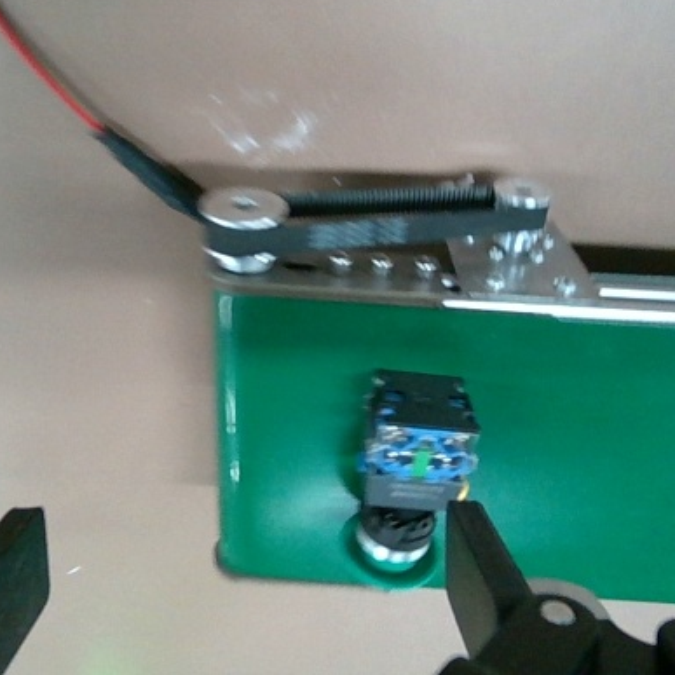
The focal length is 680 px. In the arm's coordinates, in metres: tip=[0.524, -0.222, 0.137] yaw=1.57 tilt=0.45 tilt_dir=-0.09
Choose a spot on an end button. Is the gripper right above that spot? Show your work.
End button: pixel (417, 449)
Going straight down, the gripper lands at: (272, 325)
Offset right in the image ≈ 0.050 m
Offset up in the image ≈ -0.035 m
Image right, in the arm's axes = (cos(yaw), sin(yaw)) = (cos(1.57), sin(1.57)) = (0.001, 1.000)
Image up, in the arm's axes = (-sin(yaw), cos(yaw)) = (-1.000, 0.001)
Move = offset right × image right + offset up × image up = 0.050 × (0.001, 1.000) + (-0.035) × (-1.000, 0.001) = (0.035, 0.050) m
New position = tip + move = (0.524, -0.222) + (0.035, 0.050) = (0.559, -0.172) m
Distance to move = √(0.035² + 0.050²) = 0.061 m
Lined up (within 0.02 m)? 0.061 ≥ 0.02, so no
